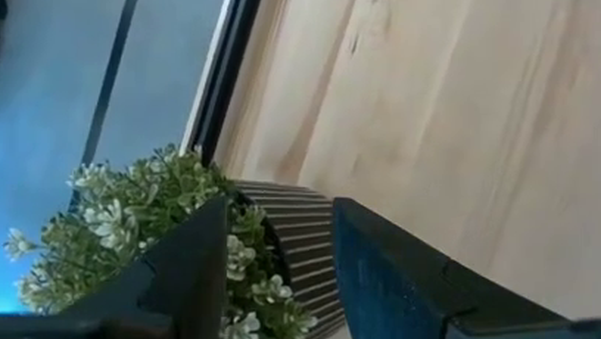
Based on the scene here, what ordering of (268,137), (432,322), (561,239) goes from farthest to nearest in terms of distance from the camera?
(268,137)
(561,239)
(432,322)

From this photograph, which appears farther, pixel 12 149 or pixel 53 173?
pixel 12 149

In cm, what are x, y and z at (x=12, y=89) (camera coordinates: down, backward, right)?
(-41.8, -230.9, -150.8)

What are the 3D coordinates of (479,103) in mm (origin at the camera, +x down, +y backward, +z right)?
(-46, -345, 123)

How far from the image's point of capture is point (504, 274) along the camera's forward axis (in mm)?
334

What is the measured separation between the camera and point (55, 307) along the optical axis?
209mm

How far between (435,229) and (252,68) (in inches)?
8.40

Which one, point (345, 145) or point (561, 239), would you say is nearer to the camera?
point (561, 239)

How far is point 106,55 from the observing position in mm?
1925

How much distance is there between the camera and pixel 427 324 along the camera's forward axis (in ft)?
0.223

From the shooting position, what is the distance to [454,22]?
1.165 feet

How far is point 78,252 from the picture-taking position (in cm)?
22.0

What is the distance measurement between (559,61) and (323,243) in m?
0.192

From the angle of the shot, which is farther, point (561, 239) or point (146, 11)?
point (146, 11)

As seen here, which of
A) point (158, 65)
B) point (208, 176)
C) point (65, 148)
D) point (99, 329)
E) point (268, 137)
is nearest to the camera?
point (99, 329)

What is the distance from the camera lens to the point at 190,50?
166.0cm

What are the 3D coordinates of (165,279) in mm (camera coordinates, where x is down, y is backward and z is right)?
(15, -67, -19)

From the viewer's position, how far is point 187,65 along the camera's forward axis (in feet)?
5.465

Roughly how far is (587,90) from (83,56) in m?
2.094

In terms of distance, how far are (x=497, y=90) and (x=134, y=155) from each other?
5.395 feet

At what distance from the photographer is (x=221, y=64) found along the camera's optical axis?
0.447 metres

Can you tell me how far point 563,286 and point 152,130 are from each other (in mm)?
1616

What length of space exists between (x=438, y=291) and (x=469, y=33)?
1.045ft
